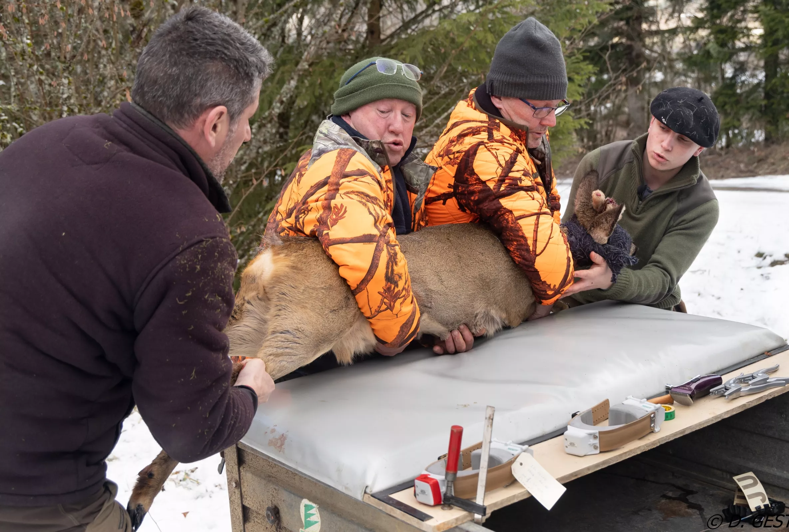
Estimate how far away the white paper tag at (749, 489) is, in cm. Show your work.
Edges: (743, 473), (762, 508)
Real span across the line of sight ≈ 19.0 cm
Span in pixels = √((762 - 743)² + (508 - 473)²) = 40 px
Focal length ≈ 700 px
Depth = focal length · real span / span in pixels = 700 · 19.0 / 40 = 332.5 cm
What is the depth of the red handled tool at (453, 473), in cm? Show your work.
Edges: (451, 426), (478, 515)
Real span across the line of sight ≈ 28.7 cm
Span in pixels = √((478 - 451)² + (515 - 426)²) = 93 px
Depth = focal length · real span / span in pixels = 700 · 28.7 / 93 = 216.0 cm
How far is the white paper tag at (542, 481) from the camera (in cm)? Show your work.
Edges: (516, 459), (557, 500)
Real span across the line of sight ≈ 18.8 cm
Span in pixels = √((557 - 516)² + (500 - 459)²) = 58 px
Depth = focal length · real span / span in pixels = 700 · 18.8 / 58 = 226.9 cm
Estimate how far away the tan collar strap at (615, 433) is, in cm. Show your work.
Edges: (564, 449), (664, 408)
Real span across the line of sight ≈ 40.5 cm
Span in pixels = √((664 - 564)² + (449 - 408)²) = 108 px
Depth = focal length · real span / span in pixels = 700 · 40.5 / 108 = 262.5 cm
